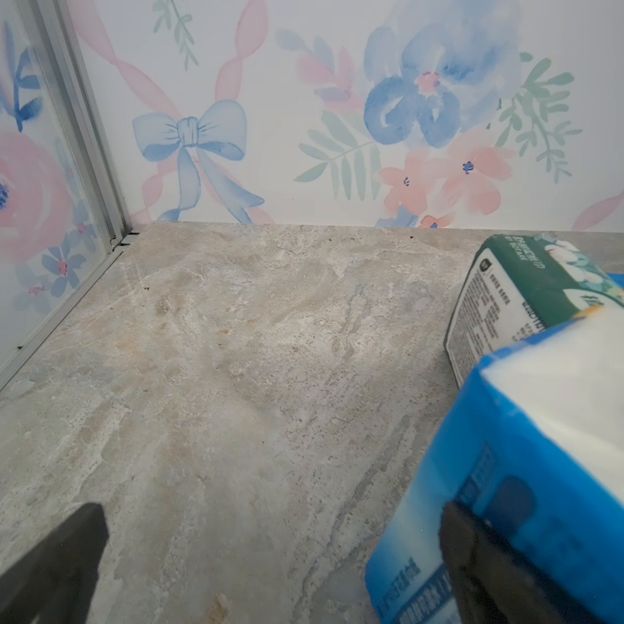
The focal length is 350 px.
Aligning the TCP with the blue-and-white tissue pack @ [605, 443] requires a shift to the right.
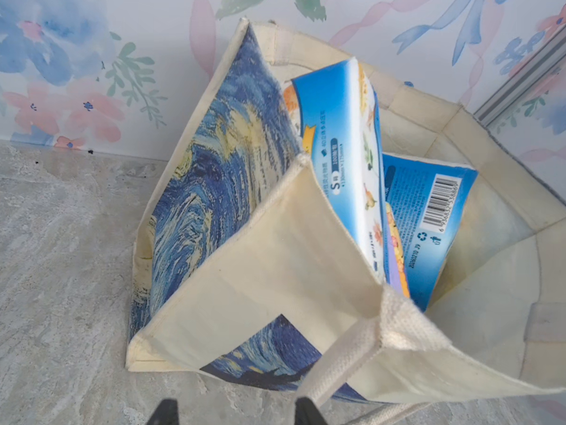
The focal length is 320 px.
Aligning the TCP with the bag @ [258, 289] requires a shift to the right.
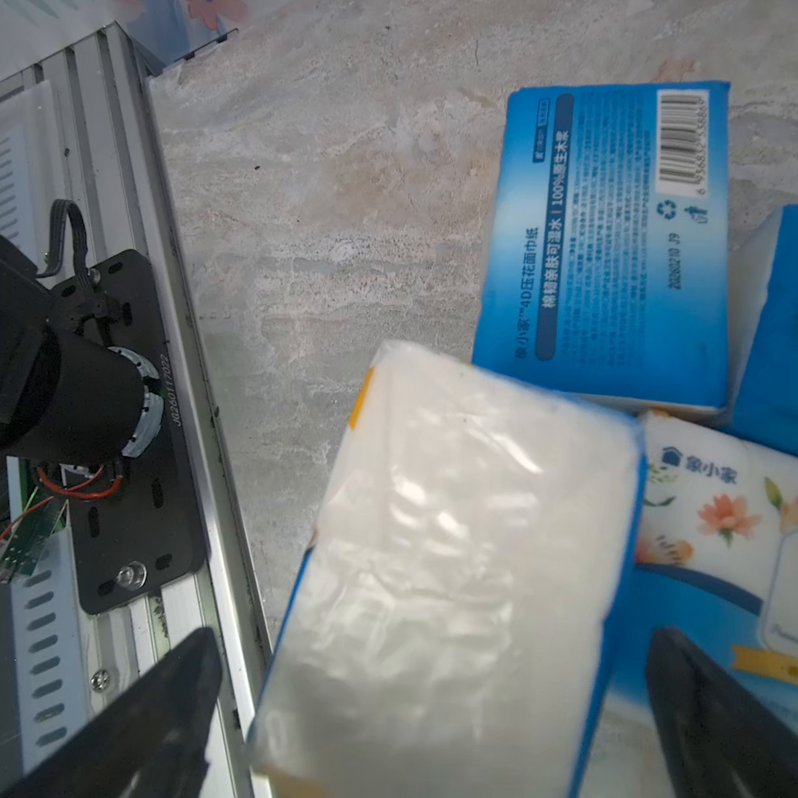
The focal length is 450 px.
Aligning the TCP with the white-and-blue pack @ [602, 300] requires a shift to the right.
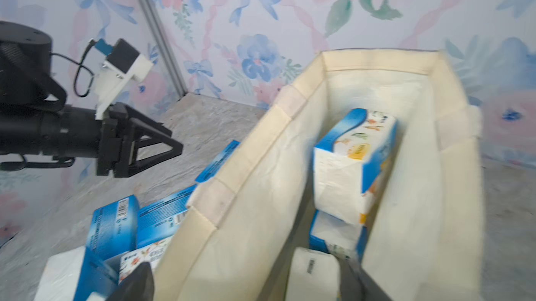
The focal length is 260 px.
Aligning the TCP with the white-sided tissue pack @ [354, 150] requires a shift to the right.
